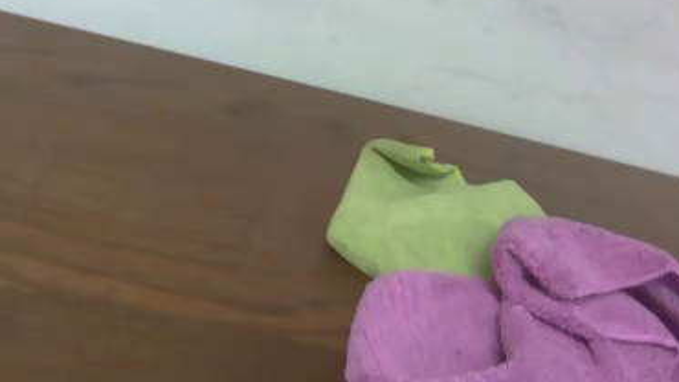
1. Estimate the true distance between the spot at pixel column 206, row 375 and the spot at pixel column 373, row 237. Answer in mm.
147
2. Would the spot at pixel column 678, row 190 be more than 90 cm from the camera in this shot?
no
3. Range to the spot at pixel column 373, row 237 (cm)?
38.6
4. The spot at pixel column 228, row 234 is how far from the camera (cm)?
38.3
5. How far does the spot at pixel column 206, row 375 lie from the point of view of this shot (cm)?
28.5
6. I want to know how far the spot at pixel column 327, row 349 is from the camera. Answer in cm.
32.6
